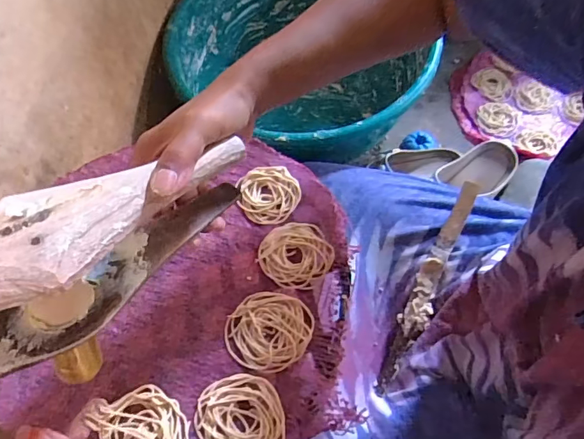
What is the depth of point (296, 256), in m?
0.467
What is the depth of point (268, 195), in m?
0.497
